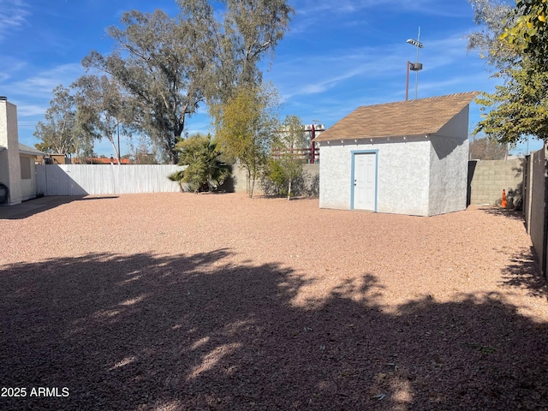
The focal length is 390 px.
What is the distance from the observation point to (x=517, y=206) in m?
14.7

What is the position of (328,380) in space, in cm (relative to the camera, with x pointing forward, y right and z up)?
(321, 45, -144)

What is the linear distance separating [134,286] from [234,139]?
15001 mm

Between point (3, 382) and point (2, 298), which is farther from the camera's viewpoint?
point (2, 298)

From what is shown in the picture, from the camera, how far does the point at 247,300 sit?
5109 millimetres

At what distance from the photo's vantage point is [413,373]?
10.7ft

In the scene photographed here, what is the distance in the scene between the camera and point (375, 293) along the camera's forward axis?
537 centimetres

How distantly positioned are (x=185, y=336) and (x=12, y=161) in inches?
706

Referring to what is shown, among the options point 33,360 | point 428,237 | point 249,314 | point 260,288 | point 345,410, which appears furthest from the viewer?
point 428,237

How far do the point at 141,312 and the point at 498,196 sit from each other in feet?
50.7

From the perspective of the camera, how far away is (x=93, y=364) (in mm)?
3477

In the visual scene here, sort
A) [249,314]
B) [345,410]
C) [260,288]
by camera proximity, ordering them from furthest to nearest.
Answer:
[260,288], [249,314], [345,410]

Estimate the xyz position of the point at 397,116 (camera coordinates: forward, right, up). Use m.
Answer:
(15.45, 4.89, 3.54)

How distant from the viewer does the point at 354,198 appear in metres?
15.2

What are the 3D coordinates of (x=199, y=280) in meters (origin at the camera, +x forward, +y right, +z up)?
(6.06, -1.15, -1.16)

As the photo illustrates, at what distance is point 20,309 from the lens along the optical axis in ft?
15.8

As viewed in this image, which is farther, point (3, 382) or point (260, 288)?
point (260, 288)

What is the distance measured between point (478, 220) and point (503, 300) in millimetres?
8049

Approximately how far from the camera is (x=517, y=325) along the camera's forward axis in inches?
164

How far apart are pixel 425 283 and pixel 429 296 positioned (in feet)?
1.90

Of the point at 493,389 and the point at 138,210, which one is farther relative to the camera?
the point at 138,210

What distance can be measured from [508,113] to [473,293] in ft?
23.5

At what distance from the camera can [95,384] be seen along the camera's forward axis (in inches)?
124
